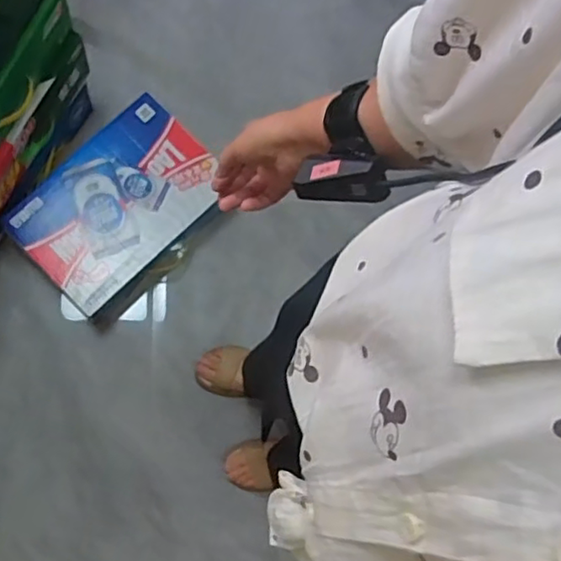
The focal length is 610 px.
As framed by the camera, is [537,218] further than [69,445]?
No

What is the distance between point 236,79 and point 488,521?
4.662 feet

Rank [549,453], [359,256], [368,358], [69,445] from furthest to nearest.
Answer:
[69,445]
[359,256]
[368,358]
[549,453]

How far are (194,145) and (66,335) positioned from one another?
48.9 centimetres

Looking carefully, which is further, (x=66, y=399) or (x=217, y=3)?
(x=217, y=3)

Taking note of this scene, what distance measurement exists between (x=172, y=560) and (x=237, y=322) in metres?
0.513

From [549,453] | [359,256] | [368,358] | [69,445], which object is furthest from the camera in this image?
[69,445]

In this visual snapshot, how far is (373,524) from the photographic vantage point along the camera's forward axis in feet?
0.918

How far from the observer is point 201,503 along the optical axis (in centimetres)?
121.4

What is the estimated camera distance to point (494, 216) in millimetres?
225

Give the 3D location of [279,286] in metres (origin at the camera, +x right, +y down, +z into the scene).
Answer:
(-0.010, 0.015, 1.339)

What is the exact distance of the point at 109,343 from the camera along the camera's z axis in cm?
128.9

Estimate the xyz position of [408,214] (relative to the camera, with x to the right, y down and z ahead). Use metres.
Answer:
(0.070, -0.037, 0.368)

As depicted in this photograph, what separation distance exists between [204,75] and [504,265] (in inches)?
54.50

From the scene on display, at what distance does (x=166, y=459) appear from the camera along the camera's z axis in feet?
3.987

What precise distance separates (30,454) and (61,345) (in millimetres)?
235

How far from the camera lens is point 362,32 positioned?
1.535 m

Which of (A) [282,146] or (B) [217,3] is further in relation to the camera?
(B) [217,3]

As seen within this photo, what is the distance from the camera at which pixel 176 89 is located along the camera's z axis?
4.792ft

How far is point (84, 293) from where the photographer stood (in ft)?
3.720

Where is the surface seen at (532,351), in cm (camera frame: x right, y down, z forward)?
(7.2, 2.1, 19.5)

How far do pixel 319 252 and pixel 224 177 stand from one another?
70.5 cm

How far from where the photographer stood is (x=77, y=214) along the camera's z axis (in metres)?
1.160
